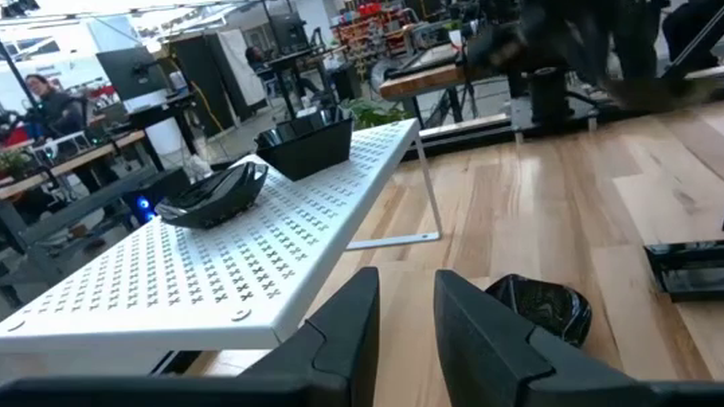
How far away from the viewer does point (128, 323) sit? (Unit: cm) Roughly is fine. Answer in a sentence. The distance from the camera to point (128, 323) is 25 centimetres.
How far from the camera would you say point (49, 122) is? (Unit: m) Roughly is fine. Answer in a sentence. Seen from the camera, point (49, 122) lies at a depth of 3.02 metres.
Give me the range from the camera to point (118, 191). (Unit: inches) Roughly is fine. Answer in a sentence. The distance between the lens and point (118, 191) is 122 inches.
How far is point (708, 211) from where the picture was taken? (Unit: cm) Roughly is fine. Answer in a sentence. In camera coordinates, point (708, 211) has a depth of 37 centimetres.
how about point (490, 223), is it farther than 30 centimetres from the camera Yes
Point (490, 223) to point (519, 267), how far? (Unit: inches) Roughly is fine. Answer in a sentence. The distance separating point (490, 223) and point (519, 267) is roughly 4 inches.
